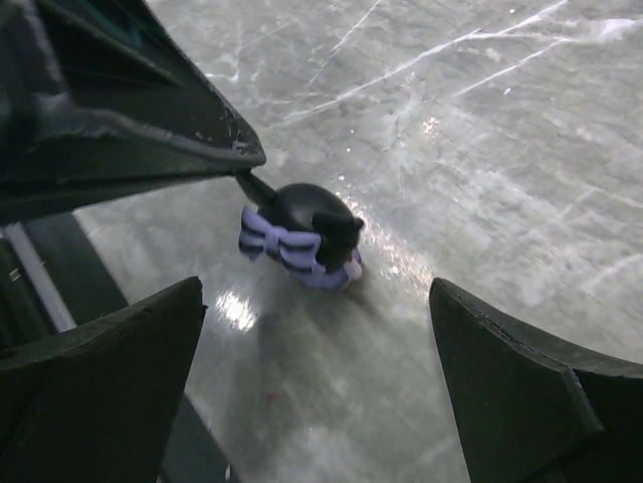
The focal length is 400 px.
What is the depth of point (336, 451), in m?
0.153
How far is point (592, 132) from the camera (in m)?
0.174
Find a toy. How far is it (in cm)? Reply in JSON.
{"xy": [302, 225], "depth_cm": 13.0}
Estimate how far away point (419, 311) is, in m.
0.164
